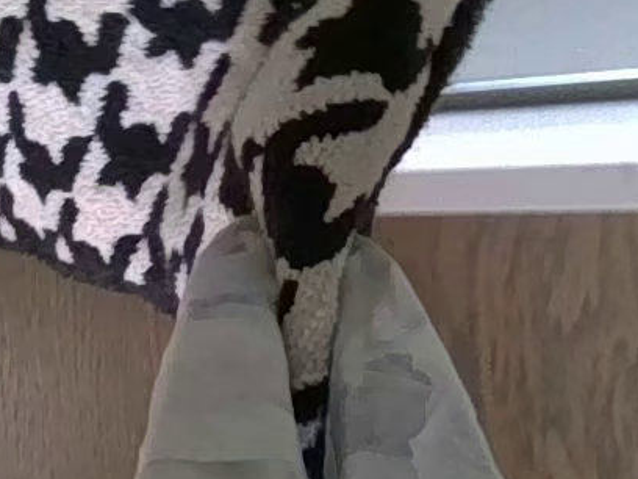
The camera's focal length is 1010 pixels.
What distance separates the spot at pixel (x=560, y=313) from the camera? 14.2 inches.
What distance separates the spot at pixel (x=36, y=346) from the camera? 18.0 inches.
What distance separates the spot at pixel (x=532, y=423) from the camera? 14.6 inches.
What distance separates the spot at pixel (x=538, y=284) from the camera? 14.2 inches.
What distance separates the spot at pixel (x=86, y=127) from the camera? 6.8 inches.
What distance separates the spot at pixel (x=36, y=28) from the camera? 6.7 inches.
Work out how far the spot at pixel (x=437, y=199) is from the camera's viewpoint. 12.6 inches.
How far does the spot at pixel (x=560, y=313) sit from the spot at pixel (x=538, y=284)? 0.5 inches.
